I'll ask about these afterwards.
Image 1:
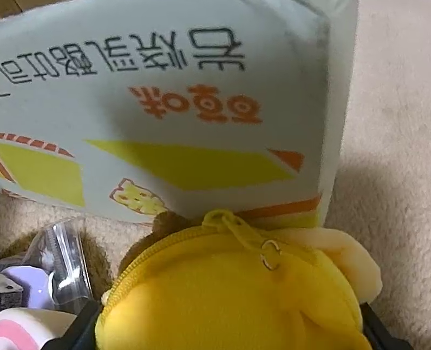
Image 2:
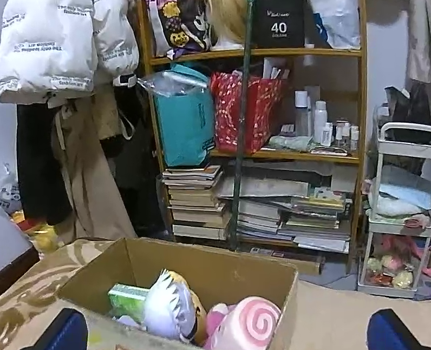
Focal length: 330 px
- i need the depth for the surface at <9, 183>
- 1103 millimeters.
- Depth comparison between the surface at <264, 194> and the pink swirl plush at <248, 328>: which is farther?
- The surface at <264, 194>.
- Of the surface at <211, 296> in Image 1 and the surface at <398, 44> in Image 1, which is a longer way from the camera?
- The surface at <398, 44> in Image 1.
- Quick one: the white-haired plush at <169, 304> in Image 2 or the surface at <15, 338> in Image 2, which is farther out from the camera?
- The surface at <15, 338> in Image 2.
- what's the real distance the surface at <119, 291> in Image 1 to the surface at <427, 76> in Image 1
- 192 millimeters.
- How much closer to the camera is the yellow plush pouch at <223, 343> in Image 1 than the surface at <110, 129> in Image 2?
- 1074 millimeters.
